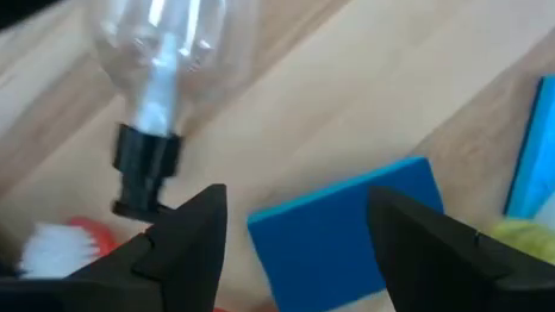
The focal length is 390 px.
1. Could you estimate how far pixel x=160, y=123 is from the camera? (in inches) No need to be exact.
8 in
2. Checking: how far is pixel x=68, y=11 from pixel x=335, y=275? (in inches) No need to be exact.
8 in
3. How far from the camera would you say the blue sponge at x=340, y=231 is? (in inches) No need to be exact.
8 in
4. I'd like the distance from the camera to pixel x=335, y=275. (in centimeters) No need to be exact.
22 cm
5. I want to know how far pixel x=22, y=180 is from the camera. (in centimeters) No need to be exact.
21 cm
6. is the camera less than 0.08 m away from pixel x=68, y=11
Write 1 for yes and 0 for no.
0
